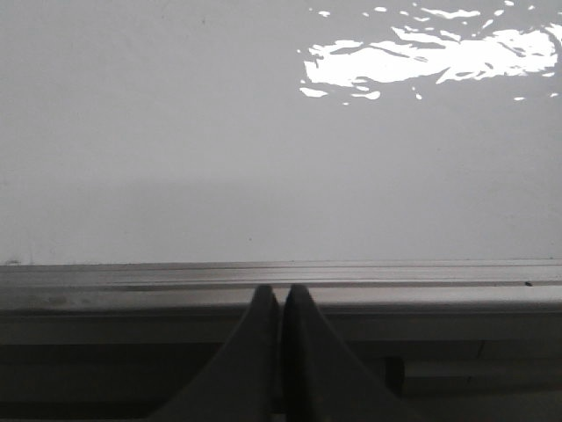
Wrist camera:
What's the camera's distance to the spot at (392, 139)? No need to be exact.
19 cm

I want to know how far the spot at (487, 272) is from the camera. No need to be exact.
18 cm

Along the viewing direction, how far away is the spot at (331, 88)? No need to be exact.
20 cm

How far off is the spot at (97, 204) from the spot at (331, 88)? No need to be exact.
12 cm

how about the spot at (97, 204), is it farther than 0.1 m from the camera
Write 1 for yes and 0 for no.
1

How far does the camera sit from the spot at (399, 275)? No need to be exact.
18 cm

